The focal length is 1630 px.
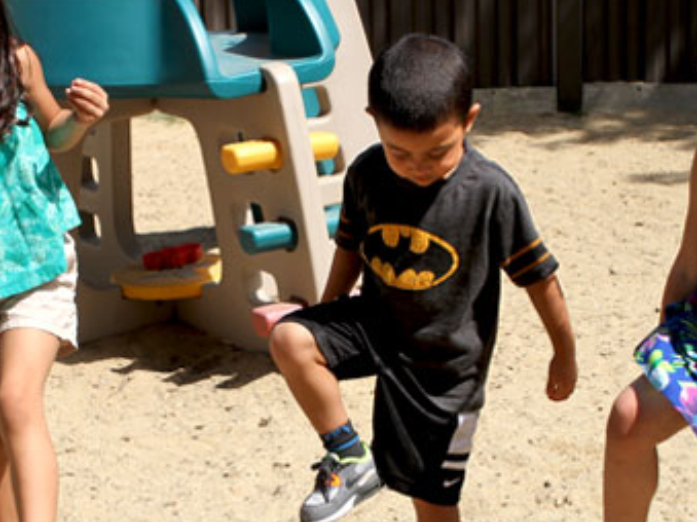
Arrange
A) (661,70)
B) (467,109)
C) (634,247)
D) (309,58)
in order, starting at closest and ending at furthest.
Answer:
1. (467,109)
2. (309,58)
3. (634,247)
4. (661,70)

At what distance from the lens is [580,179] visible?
7.77 meters

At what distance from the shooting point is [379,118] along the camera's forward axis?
2997 millimetres

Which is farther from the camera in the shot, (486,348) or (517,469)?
(517,469)

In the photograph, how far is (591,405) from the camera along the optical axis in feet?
16.1

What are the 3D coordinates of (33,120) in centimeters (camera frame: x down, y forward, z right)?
(-30, 347, -67)

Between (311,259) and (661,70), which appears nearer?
(311,259)

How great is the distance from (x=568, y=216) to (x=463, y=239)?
4.00 m

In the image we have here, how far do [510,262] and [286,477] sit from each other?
157cm

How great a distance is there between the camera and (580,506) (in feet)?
13.8

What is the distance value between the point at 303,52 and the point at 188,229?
1.99 meters

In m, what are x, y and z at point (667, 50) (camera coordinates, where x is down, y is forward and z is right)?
(-1.30, 10.28, 1.96)

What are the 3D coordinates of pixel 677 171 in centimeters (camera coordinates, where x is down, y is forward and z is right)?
(-42, 788, 155)

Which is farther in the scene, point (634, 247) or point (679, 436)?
point (634, 247)

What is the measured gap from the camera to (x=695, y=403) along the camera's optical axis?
9.54 ft

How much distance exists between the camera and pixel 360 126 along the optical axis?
18.3ft

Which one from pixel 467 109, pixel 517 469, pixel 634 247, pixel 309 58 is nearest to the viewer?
pixel 467 109

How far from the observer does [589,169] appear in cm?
804

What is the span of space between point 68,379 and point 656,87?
5.79m

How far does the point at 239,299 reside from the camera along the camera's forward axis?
220 inches

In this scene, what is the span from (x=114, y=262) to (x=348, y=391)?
1265mm

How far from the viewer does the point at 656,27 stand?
33.7 feet

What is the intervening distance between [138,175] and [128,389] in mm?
3219
